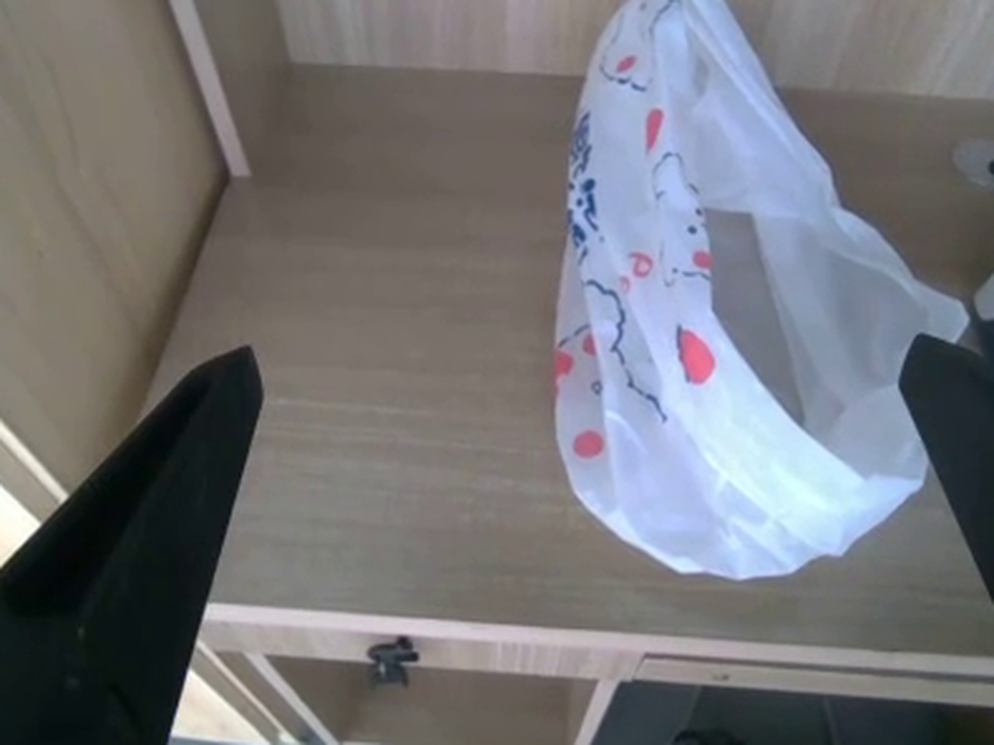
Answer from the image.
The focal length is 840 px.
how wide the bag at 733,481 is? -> 27.0 centimetres
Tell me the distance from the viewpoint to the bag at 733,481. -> 40.1 centimetres
